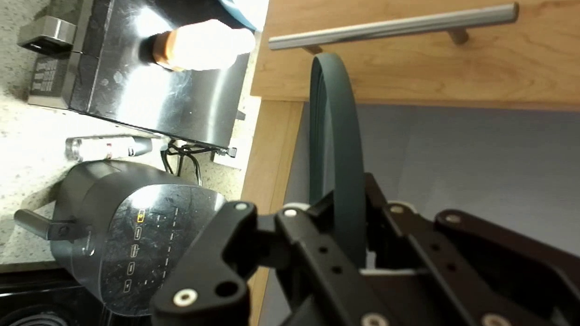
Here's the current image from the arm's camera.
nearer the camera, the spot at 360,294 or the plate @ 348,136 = The spot at 360,294.
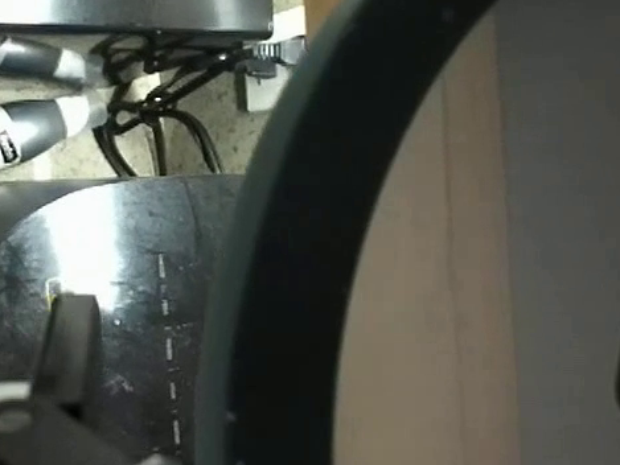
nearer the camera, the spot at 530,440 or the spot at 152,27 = The spot at 530,440.
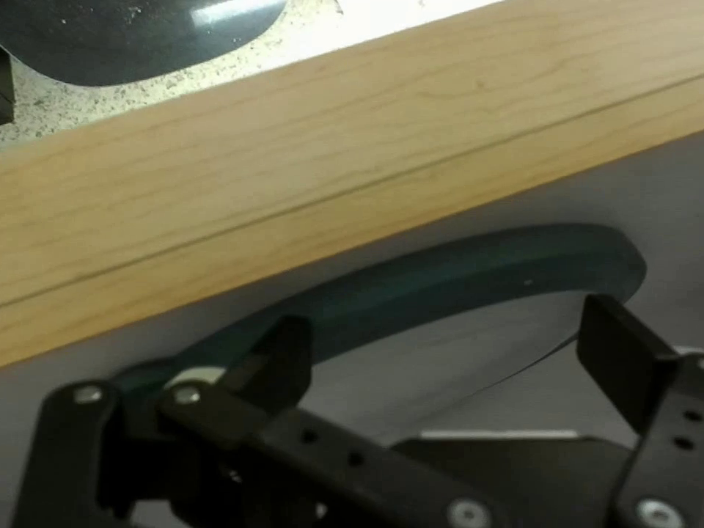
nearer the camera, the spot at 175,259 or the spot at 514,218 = The spot at 175,259.
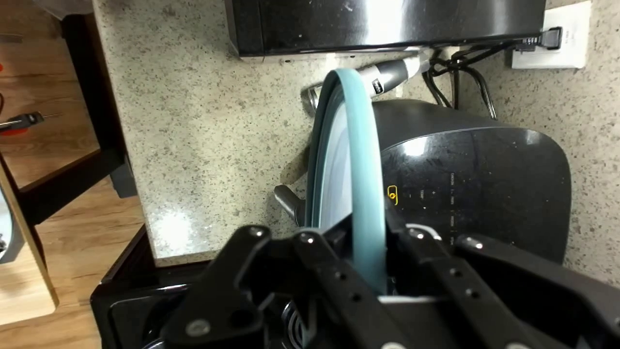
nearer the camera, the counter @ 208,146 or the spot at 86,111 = The counter @ 208,146.
